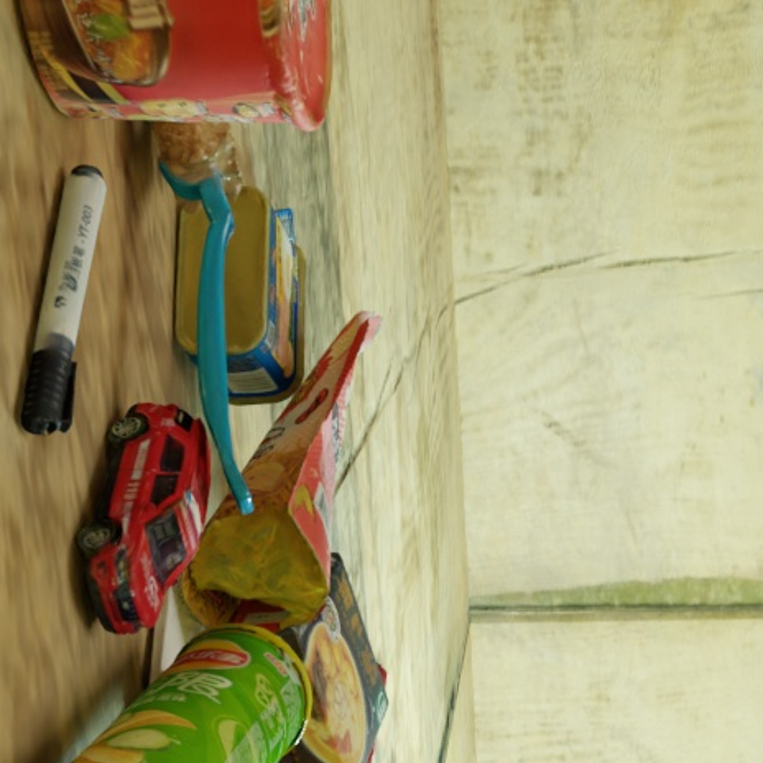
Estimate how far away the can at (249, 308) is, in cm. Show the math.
Edges: (243, 185), (246, 404)
Physical span parallel to the image plane ≈ 12.3 cm
Span in pixels = √((246 - 243)² + (404 - 185)²) = 219 px
Focal length ≈ 1510 px
Distance from the camera = focal length × physical span / span in pixels = 1510 × 12.3 / 219 = 84.8 cm
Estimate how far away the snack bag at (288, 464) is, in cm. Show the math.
Edges: (355, 314), (296, 625)
Physical span parallel to the image plane ≈ 17.3 cm
Span in pixels = √((355 - 296)² + (625 - 314)²) = 317 px
Distance from the camera = focal length × physical span / span in pixels = 1510 × 17.3 / 317 = 82.4 cm
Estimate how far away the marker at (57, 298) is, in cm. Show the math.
Edges: (83, 164), (43, 435)
Physical span parallel to the image plane ≈ 11.1 cm
Span in pixels = √((83 - 43)² + (435 - 164)²) = 274 px
Distance from the camera = focal length × physical span / span in pixels = 1510 × 11.1 / 274 = 61.2 cm
